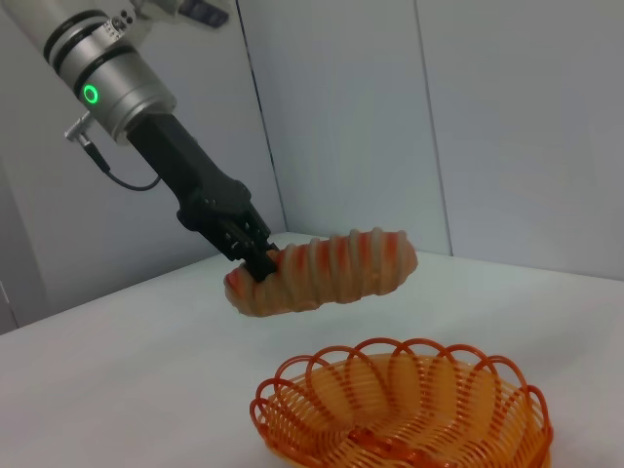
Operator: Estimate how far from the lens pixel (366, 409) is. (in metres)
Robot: It's 0.403 metres away.
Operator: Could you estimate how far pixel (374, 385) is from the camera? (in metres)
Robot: About 0.409 metres from the camera.
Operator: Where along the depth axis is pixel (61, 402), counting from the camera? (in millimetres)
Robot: Pixel (61, 402) sits about 560 millimetres away.
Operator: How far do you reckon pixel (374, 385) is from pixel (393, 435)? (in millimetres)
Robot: Roughly 44 millimetres in a straight line.
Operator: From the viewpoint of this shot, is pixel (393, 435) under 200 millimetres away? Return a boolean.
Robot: false
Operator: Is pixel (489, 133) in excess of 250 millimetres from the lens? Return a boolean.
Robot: true
